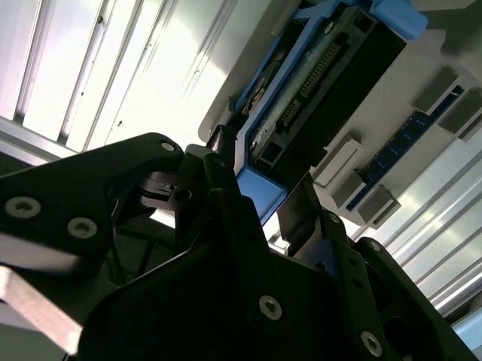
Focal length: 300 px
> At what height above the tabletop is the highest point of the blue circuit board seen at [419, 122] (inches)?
Its top is 1.2 inches up.
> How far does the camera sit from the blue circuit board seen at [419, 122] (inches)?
Approximately 9.9 inches.
